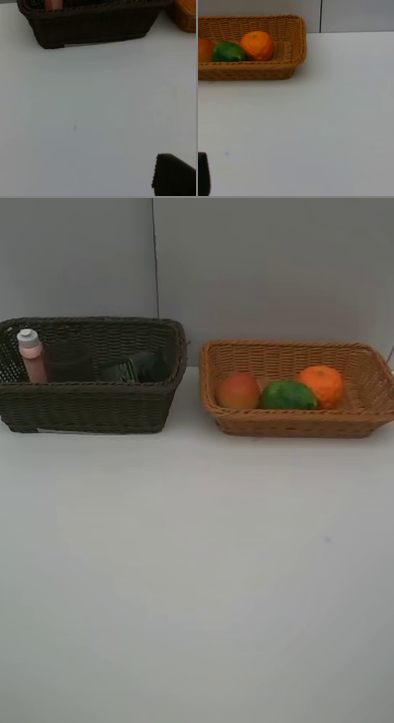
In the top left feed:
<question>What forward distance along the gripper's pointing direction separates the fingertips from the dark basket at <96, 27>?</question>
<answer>About 41.4 centimetres along the axis.</answer>
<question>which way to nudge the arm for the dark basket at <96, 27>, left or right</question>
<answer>Right, as far as I can tell.</answer>
